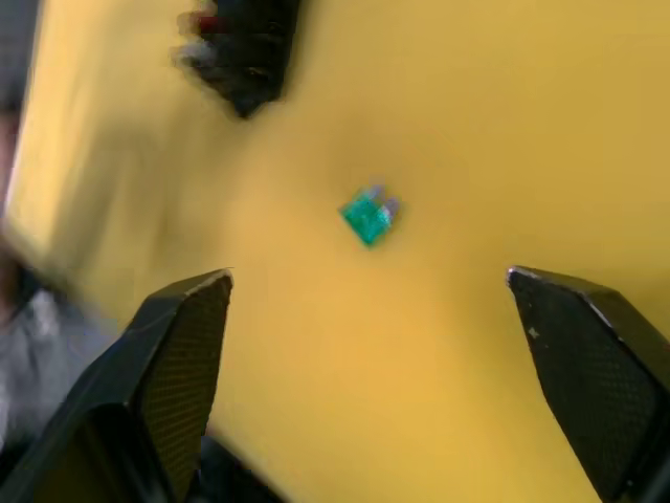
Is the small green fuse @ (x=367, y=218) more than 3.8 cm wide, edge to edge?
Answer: No
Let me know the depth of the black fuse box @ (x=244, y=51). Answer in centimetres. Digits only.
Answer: 16.8
